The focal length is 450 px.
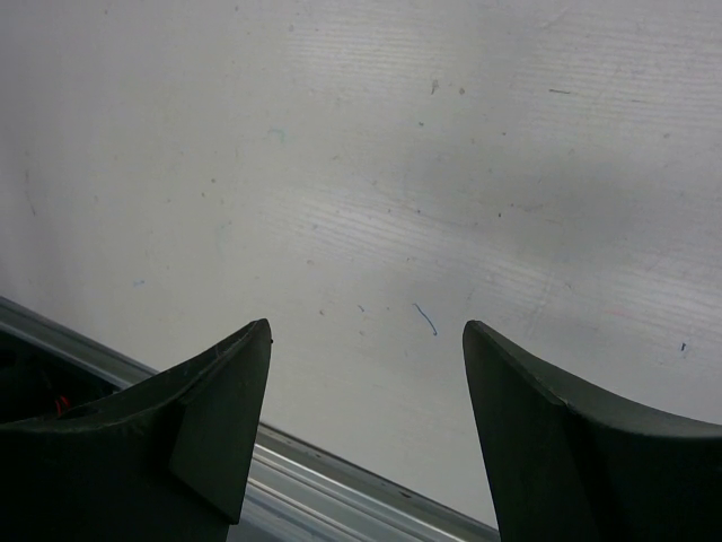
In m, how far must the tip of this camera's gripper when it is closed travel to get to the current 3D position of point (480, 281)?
0.127

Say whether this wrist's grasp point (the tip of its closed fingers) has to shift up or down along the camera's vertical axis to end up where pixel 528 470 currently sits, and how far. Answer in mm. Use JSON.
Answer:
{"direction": "down", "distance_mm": 21}

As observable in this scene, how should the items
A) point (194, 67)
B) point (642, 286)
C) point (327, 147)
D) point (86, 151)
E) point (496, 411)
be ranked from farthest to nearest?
point (86, 151)
point (194, 67)
point (327, 147)
point (642, 286)
point (496, 411)

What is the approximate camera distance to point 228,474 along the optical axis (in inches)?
4.16

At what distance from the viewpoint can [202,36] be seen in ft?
0.949

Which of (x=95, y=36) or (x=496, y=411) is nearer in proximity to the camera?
(x=496, y=411)

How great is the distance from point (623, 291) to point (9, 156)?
0.519 metres

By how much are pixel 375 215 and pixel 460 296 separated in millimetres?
72

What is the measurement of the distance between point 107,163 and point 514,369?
37.7cm

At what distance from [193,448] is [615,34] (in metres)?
0.234

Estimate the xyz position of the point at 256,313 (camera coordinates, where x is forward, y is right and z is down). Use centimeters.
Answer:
(33.6, -8.6, 2.7)

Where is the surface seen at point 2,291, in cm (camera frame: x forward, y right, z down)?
(48.7, -40.8, 1.5)

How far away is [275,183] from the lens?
0.297m

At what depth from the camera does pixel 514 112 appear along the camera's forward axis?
22.5 centimetres

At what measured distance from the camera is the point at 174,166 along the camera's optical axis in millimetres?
330

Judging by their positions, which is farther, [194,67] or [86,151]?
[86,151]

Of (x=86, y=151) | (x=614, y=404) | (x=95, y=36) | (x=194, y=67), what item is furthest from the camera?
(x=86, y=151)

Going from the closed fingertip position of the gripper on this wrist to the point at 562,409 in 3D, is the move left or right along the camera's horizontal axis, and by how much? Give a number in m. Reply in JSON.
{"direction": "right", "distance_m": 0.035}

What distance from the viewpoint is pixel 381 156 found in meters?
0.261

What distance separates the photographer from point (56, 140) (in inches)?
14.88

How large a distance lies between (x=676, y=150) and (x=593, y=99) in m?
0.044

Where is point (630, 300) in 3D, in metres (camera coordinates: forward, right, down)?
(0.227, 0.134, 0.012)

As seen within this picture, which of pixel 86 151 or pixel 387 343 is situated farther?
pixel 86 151

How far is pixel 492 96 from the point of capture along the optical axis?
22.7 centimetres

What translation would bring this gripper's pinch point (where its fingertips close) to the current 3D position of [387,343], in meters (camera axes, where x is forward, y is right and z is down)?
(0.146, 0.013, 0.026)

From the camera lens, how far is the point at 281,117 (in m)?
0.281

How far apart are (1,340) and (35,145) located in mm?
246
